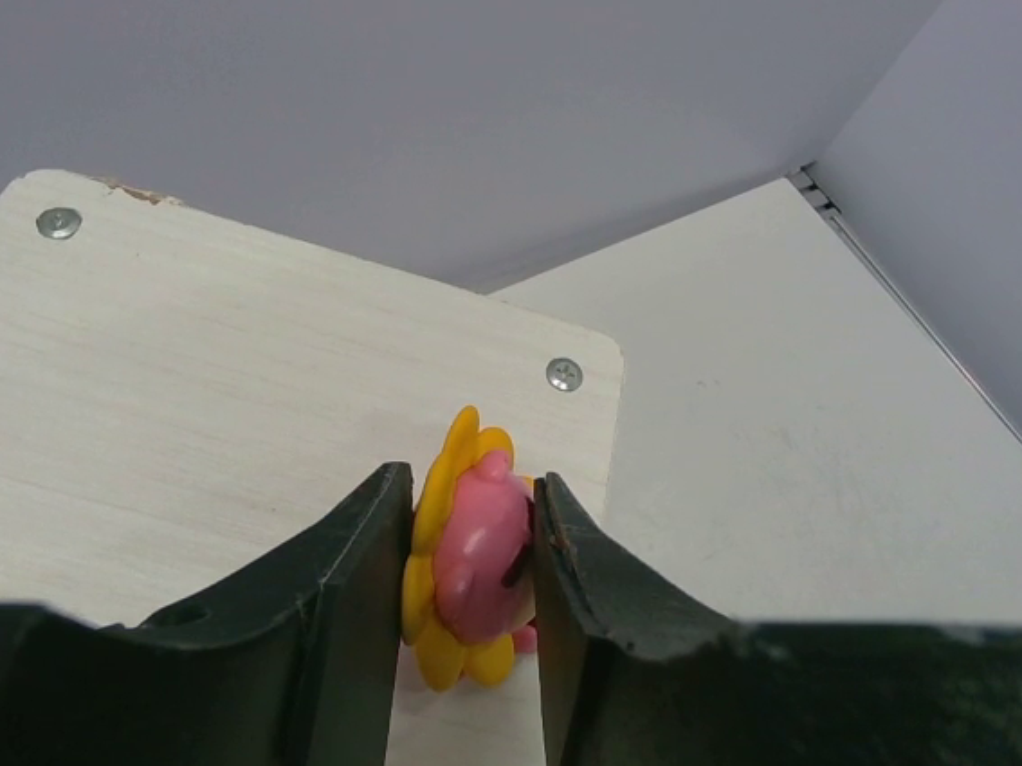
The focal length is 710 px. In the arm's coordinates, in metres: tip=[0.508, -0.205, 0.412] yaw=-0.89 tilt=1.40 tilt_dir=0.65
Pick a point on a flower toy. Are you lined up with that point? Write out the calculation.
Flower toy: at (467, 586)
Where the gripper would land if lowered vertically: (470, 486)
Gap right in the picture: about -0.001 m
Gap up in the picture: about -0.024 m
Picture right, in the arm's axes = (cos(yaw), sin(yaw)) = (cos(-0.89), sin(-0.89)) = (0.629, -0.777)
Picture up, in the arm's axes = (-sin(yaw), cos(yaw)) = (0.777, 0.629)
Move = gap right * picture right + gap up * picture up = -0.001 * (0.629, -0.777) + (-0.024) * (0.777, 0.629) = (-0.019, -0.014) m
Target = tip + move = (0.508, -0.205) + (-0.019, -0.014) = (0.489, -0.219) m
Distance to move = sqrt((-0.019)^2 + (-0.014)^2) = 0.024 m
Lined up (within 0.02 m)? 0.024 >= 0.02, so no
